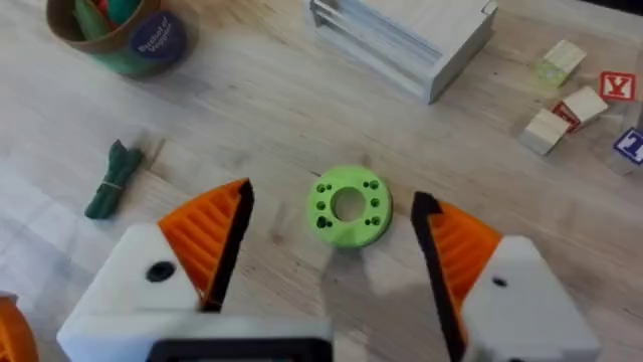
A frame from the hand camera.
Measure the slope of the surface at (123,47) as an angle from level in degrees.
85
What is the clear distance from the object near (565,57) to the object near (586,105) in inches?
0.8
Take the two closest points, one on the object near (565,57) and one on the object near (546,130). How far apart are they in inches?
1.8
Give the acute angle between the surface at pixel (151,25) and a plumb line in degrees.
7
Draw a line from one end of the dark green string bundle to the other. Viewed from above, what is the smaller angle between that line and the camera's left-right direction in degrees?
68
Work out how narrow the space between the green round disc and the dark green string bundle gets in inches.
8.9
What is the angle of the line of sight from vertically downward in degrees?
19
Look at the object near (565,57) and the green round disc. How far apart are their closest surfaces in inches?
8.2
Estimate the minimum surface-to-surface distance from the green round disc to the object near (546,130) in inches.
5.7
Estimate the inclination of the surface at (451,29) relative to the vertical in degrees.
89
